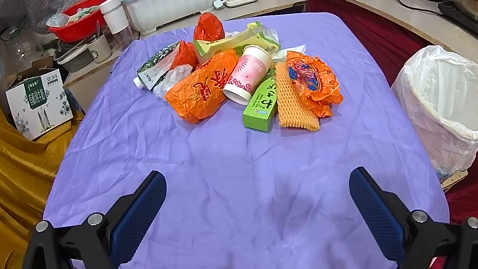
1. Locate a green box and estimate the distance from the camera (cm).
(263, 105), 33.9 cm
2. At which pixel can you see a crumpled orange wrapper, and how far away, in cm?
(314, 81), 35.9 cm
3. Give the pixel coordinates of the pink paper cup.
(250, 74)
